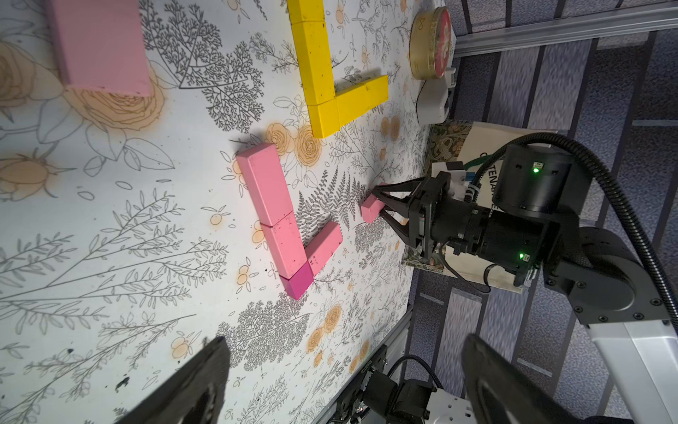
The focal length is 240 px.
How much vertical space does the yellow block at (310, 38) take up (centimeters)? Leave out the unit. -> 1.6
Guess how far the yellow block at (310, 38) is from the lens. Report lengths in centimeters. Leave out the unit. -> 20.1
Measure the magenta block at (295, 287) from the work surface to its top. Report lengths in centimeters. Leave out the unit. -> 1.5
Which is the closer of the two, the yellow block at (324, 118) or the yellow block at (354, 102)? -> yellow block at (324, 118)
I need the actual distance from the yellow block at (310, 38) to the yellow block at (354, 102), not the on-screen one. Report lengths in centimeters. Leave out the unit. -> 8.3
